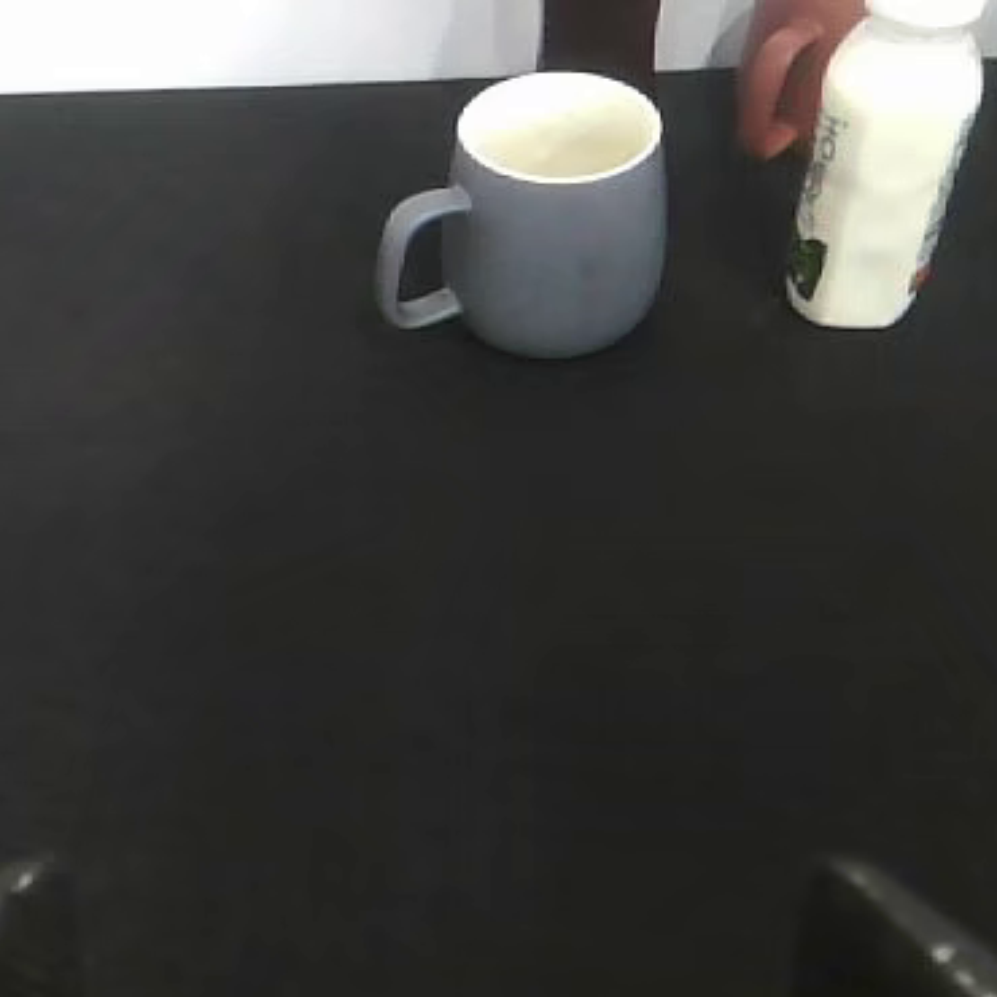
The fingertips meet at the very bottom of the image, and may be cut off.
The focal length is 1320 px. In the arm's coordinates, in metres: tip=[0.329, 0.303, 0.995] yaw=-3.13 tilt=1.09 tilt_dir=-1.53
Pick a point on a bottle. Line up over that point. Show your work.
Bottle: at (904, 79)
Where the gripper would land: below the picture
Offset right in the picture ≈ 0.166 m
Offset up in the picture ≈ 0.397 m
Picture right, in the arm's axes = (cos(yaw), sin(yaw)) = (cos(-3.13), sin(-3.13)) = (-1.000, -0.012)
Picture up, in the arm's axes = (-sin(yaw), cos(yaw)) = (0.012, -1.000)
Move = offset right * picture right + offset up * picture up = 0.166 * (-1.000, -0.012) + 0.397 * (0.012, -1.000) = (-0.161, -0.399) m
Goal = tip + move = (0.329, 0.303) + (-0.161, -0.399) = (0.168, -0.096) m
Distance to move = sqrt((-0.161)^2 + (-0.399)^2) = 0.430 m
Lined up already (within 0.02 m)? 0.430 >= 0.02, so no
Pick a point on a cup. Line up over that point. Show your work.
Cup: at (551, 208)
Where the gripper would land: below the picture
Offset right in the picture ≈ 0.041 m
Offset up in the picture ≈ 0.370 m
Picture right, in the arm's axes = (cos(yaw), sin(yaw)) = (cos(-3.13), sin(-3.13)) = (-1.000, -0.012)
Picture up, in the arm's axes = (-sin(yaw), cos(yaw)) = (0.012, -1.000)
Move = offset right * picture right + offset up * picture up = 0.041 * (-1.000, -0.012) + 0.370 * (0.012, -1.000) = (-0.037, -0.370) m
Goal = tip + move = (0.329, 0.303) + (-0.037, -0.370) = (0.292, -0.067) m
Distance to move = sqrt((-0.037)^2 + (-0.370)^2) = 0.372 m
Lined up already (within 0.02 m)? 0.372 >= 0.02, so no
